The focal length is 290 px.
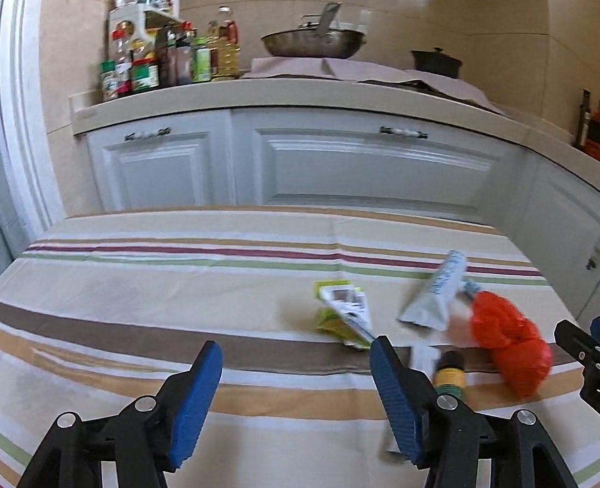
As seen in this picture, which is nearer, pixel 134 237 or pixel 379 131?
pixel 134 237

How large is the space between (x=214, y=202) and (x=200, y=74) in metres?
0.41

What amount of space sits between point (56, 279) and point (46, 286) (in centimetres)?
1.6

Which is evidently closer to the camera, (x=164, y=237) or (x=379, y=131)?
(x=164, y=237)

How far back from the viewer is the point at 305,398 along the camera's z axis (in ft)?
0.56

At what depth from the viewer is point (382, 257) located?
31.5cm

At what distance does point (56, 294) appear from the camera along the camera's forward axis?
9.31 inches

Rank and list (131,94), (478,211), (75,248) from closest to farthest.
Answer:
(75,248) → (131,94) → (478,211)

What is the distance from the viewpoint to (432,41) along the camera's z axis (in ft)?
3.04

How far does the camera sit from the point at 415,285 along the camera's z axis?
0.27 meters

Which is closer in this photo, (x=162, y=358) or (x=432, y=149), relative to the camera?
(x=162, y=358)

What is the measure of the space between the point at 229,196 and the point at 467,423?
696 mm

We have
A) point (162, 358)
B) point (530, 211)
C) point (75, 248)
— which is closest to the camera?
point (162, 358)

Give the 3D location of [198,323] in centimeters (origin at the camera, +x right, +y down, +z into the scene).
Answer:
(-8.4, 6.4, 22.3)

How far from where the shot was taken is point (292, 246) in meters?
0.33

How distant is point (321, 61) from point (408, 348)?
0.75 metres

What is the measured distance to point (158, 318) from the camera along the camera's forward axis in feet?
0.73

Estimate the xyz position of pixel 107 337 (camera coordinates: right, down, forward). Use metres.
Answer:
(-0.163, 0.075, 0.198)

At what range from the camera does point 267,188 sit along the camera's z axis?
703 millimetres

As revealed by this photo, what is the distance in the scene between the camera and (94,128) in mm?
549

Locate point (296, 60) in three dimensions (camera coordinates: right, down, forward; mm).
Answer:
(-7, -503, 685)

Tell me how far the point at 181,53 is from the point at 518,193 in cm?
99.9

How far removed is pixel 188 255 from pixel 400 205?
0.59 metres
